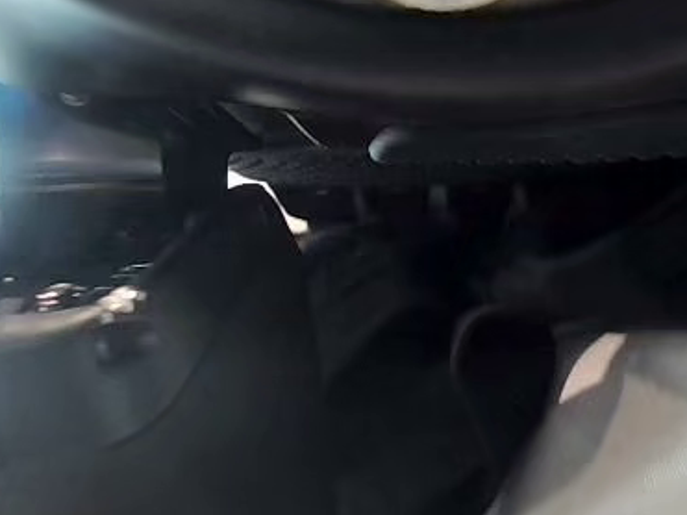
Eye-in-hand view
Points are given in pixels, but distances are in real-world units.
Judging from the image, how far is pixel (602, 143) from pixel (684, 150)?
1.2 centimeters
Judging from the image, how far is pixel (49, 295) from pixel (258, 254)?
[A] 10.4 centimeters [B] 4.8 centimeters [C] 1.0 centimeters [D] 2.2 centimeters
[D] 2.2 centimeters
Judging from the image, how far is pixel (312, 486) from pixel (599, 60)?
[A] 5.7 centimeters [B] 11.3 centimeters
[A] 5.7 centimeters
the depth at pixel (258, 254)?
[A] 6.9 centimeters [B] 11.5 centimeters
[A] 6.9 centimeters
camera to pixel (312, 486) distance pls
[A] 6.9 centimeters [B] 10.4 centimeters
[A] 6.9 centimeters
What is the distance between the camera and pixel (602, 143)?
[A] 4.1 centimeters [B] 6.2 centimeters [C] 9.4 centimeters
[B] 6.2 centimeters
